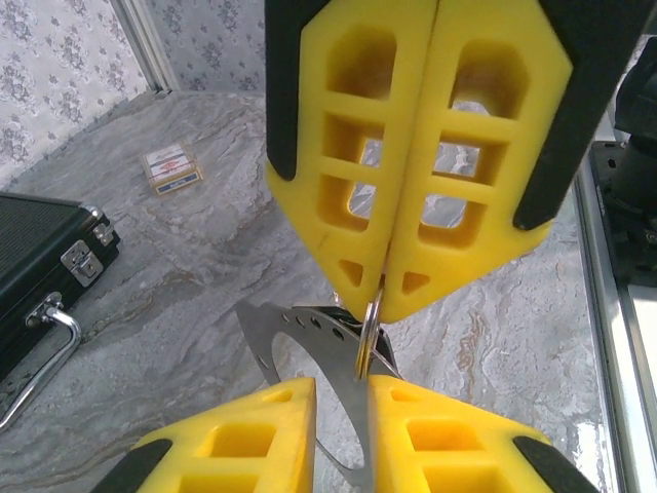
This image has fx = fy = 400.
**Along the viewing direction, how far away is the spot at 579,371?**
Approx. 27.1 centimetres.

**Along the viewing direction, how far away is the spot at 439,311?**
Approx. 32.0 centimetres.

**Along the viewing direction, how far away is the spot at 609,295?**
Approx. 31.1 centimetres.

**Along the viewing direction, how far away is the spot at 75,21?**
Approx. 64.7 centimetres.

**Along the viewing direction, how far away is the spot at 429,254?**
Approx. 7.5 centimetres.

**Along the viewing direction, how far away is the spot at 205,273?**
Approx. 38.5 centimetres.

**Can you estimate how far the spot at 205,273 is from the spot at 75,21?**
Approx. 55.8 centimetres.

